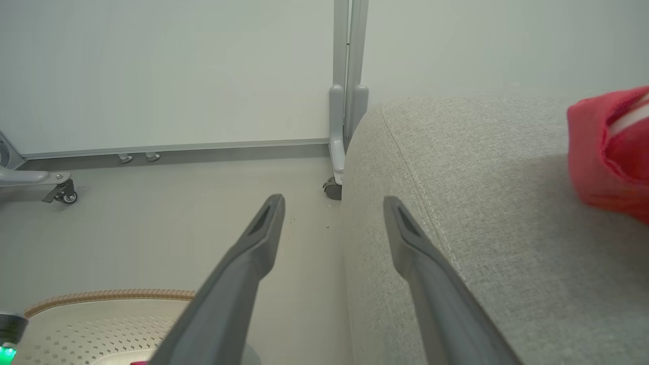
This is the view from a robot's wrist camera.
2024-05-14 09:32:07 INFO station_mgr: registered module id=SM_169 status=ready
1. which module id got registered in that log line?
SM_169
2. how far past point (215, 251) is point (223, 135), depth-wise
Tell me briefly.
7.2 inches.
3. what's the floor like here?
plain, pale grey, smooth
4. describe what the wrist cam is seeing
Two dark gripper fingers point into the view, with a light grey upholstered piece on the right and a red fabric-like item on top of it. At the lower left is part of a cream perforated basket with a tan rim, next to something with a green light. Behind are white panels on wheeled stands over a pale floor.
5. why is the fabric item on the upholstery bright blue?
It isn't blue, it's a pinkish red with a white stripe.
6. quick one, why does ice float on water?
Ice is less dense than liquid water because its molecules lock into a more open structure.
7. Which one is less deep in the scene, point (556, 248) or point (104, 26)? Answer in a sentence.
Point (556, 248) is in front.
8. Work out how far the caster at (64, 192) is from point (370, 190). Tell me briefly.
32.0 inches
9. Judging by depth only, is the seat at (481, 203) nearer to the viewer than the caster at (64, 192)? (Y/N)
Y
